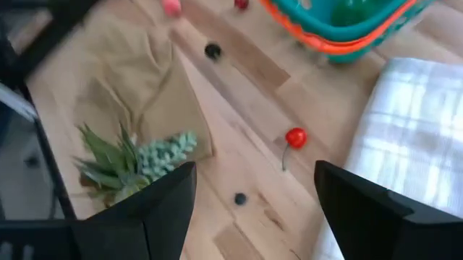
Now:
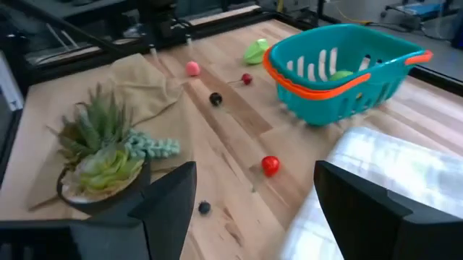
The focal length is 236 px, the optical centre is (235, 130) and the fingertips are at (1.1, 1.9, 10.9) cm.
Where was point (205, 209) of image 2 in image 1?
[242, 197]
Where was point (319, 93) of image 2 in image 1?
[343, 46]
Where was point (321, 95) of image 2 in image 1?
[346, 49]
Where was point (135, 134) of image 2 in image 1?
[147, 152]
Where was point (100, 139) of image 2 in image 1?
[118, 179]
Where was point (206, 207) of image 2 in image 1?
[242, 196]
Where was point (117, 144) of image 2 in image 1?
[135, 176]
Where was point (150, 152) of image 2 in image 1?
[168, 167]
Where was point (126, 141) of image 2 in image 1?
[142, 168]
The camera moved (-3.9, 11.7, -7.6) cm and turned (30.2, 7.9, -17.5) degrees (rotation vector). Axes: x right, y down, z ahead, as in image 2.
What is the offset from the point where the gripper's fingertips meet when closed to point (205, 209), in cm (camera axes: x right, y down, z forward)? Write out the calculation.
In image 1: (242, 197)
Lens distortion: small
Without the rotation = (242, 197) rotated by (-30.2, -7.9, 17.5) degrees = (152, 367)
Shift in y = 367 - 209 = 158 px
Pixels from centre = 367 - 130 = 237 px
Depth = (focal length * move down - pixels from centre * move ahead) / shift = (236 * 11.7 - 237 * (-7.6)) / 158 = (2761.2 - (-1801.2)) / 158 = 4562.4 / 158 = 28.9 cm
Right of the camera = (x - centre x) * depth / focal length = (205 - 235) * 28.9 / 236 = -3.7 cm
Down from the camera = (y - centre y) * depth / focal length = (209 - 130) * 28.9 / 236 = 9.7 cm
From the fingertips = (right, down, depth) - fingertips = (-3.7, 9.7, 28.9) - (1.1, 1.9, 10.9) = (-4.8, 7.8, 18.0) cm
Between the fingers? no
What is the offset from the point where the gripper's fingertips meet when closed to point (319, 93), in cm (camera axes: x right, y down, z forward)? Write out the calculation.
In image 1: (343, 46)
Lens distortion: small
Without the rotation = (343, 46) rotated by (-30.2, -7.9, 17.5) degrees = (305, 203)
Shift in y = 203 - 93 = 110 px
Pixels from centre = 203 - 130 = 73 px
Depth = (focal length * move down - pixels from centre * move ahead) / shift = (236 * 11.7 - 73 * (-7.6)) / 110 = (2761.2 - (-554.8)) / 110 = 3316 / 110 = 30.1 cm
Right of the camera = (x - centre x) * depth / focal length = (319 - 235) * 30.1 / 236 = 10.7 cm
Down from the camera = (y - centre y) * depth / focal length = (93 - 130) * 30.1 / 236 = -4.7 cm
From the fingertips = (right, down, depth) - fingertips = (10.7, -4.7, 30.1) - (1.1, 1.9, 10.9) = (9.6, -6.6, 19.2) cm
Between the fingers? no
